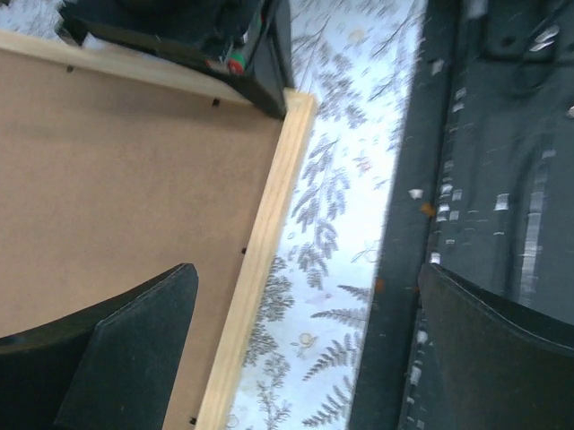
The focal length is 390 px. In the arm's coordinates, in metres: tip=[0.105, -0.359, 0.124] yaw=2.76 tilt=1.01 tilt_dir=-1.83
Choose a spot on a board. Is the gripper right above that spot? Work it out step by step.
Board: at (117, 172)
Going straight down, the gripper lands at: (344, 267)
Error right in the picture ≈ -0.178 m
Error up in the picture ≈ 0.074 m
Picture right, in the arm's axes = (cos(yaw), sin(yaw)) = (cos(2.76), sin(2.76)) = (-0.928, 0.372)
Picture up, in the arm's axes = (-sin(yaw), cos(yaw)) = (-0.372, -0.928)
Move = error right · picture right + error up · picture up = -0.178 · (-0.928, 0.372) + 0.074 · (-0.372, -0.928) = (0.138, -0.135) m
New position = tip + move = (0.105, -0.359) + (0.138, -0.135) = (0.243, -0.494) m
Distance to move = √(0.138² + (-0.135)²) = 0.193 m
Lined up (within 0.02 m)? 0.193 ≥ 0.02, so no
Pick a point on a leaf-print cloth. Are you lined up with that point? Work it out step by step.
Leaf-print cloth: at (354, 35)
Going straight down, the gripper lands at: (344, 267)
Error right in the picture ≈ 0.009 m
Error up in the picture ≈ 0.170 m
Picture right, in the arm's axes = (cos(yaw), sin(yaw)) = (cos(2.76), sin(2.76)) = (-0.928, 0.372)
Picture up, in the arm's axes = (-sin(yaw), cos(yaw)) = (-0.372, -0.928)
Move = error right · picture right + error up · picture up = 0.009 · (-0.928, 0.372) + 0.170 · (-0.372, -0.928) = (-0.072, -0.154) m
New position = tip + move = (0.105, -0.359) + (-0.072, -0.154) = (0.033, -0.513) m
Distance to move = √((-0.072)² + (-0.154)²) = 0.170 m
Lined up (within 0.02 m)? 0.170 ≥ 0.02, so no
